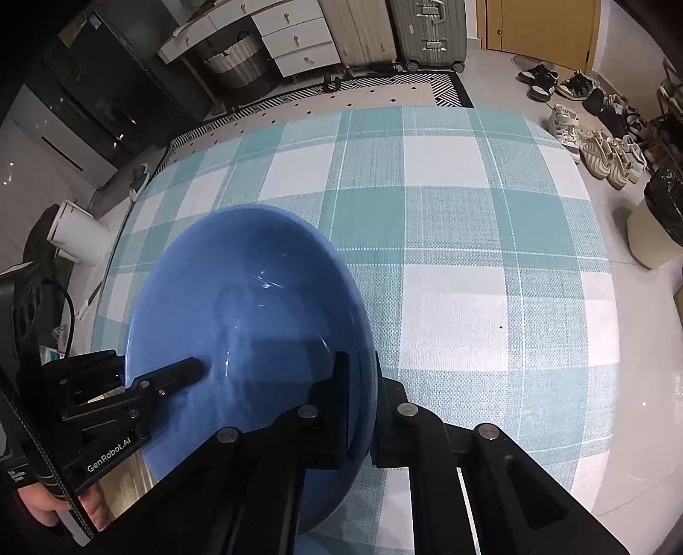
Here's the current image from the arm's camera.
Distance of the surface at (203, 384) from the lens? Answer: 16.6 cm
Assess if the surface at (481, 477) is at a larger distance from the camera than the surface at (471, 411). Reply YES or NO. Answer: NO
Judging by depth only, is the surface at (366, 132) nearer to the viewer than the surface at (189, 205)? Reply YES or NO. Answer: YES
Let me know the depth of the surface at (567, 258). Answer: 16.0 cm
Can you tell if the surface at (375, 397) is more than 10 cm away from the camera? Reply YES or NO. Answer: NO
